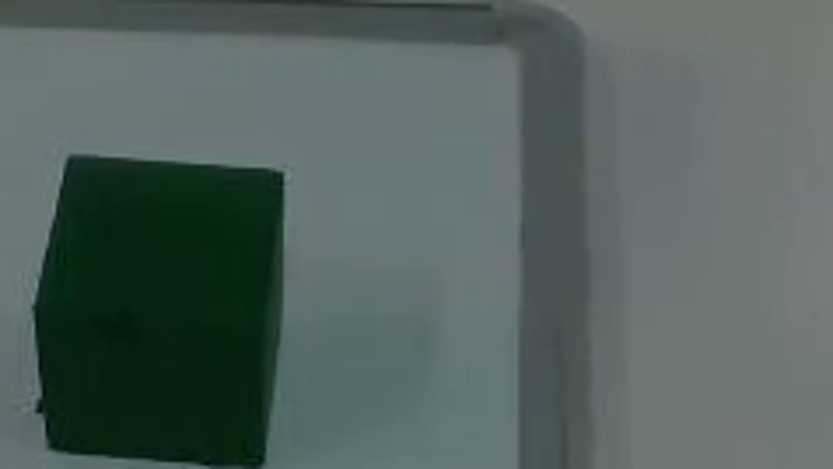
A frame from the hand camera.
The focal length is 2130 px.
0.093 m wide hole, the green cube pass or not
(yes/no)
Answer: yes
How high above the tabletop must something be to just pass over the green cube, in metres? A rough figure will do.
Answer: about 0.06 m
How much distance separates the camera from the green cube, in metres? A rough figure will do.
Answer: about 0.45 m
